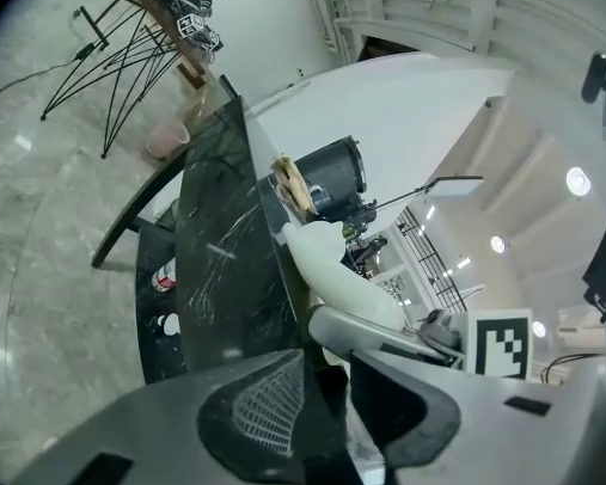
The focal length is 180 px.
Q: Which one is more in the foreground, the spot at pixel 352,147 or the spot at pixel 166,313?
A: spot at pixel 166,313
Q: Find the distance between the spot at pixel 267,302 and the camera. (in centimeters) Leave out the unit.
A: 15.8
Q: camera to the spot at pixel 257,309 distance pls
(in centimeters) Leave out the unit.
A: 15.9
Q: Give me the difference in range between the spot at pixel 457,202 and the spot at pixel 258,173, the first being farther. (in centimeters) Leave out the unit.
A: 470.7
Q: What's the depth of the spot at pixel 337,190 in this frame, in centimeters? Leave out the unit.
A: 155.0
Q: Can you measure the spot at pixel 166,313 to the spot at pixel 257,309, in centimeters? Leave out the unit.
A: 54.7
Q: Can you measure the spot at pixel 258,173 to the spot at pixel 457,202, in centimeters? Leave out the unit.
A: 728.4
